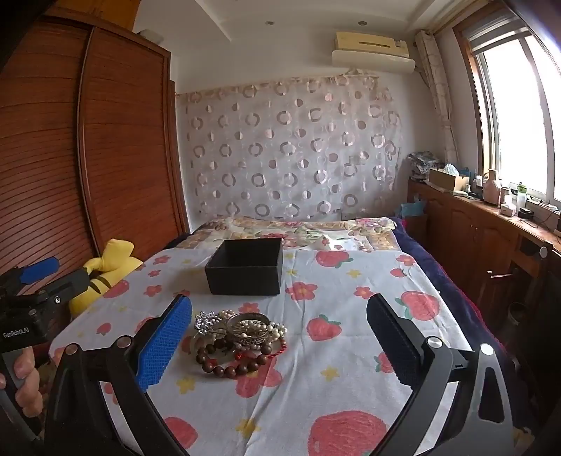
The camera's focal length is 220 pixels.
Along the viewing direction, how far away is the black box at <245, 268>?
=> 344 mm from the camera.
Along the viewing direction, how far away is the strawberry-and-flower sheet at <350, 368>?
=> 206 mm from the camera.
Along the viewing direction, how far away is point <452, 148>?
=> 1481 mm from the camera.
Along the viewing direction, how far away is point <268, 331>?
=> 246 mm from the camera.
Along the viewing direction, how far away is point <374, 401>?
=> 156 mm from the camera.
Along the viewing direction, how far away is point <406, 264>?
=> 412 mm from the camera.
